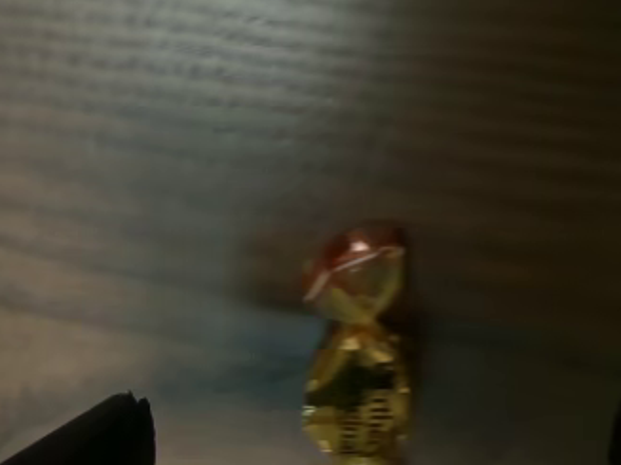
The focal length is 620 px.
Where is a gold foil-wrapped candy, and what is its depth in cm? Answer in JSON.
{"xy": [357, 380], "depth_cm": 11.4}
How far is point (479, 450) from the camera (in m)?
0.127
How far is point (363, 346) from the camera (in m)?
0.113
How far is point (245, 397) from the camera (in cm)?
12.7
